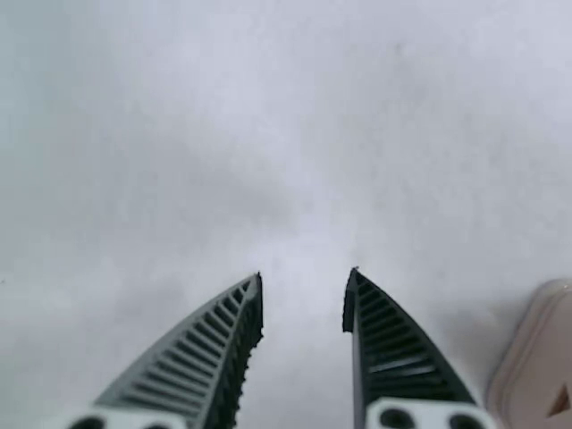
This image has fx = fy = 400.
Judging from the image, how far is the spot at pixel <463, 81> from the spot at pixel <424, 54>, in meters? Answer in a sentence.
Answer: The actual distance between the spot at pixel <463, 81> and the spot at pixel <424, 54> is close to 0.020 m.
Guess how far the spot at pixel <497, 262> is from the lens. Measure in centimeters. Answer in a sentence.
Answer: The distance from the camera to the spot at pixel <497, 262> is 16.4 cm.
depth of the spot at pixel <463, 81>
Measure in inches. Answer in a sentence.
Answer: In this image, the depth of the spot at pixel <463, 81> is roughly 6.5 in.
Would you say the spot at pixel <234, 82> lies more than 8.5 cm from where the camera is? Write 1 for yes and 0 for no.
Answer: 1
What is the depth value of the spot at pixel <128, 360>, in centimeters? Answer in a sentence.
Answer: The spot at pixel <128, 360> is at a depth of 14.9 cm.
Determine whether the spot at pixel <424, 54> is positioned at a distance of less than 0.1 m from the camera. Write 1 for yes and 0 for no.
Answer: 0
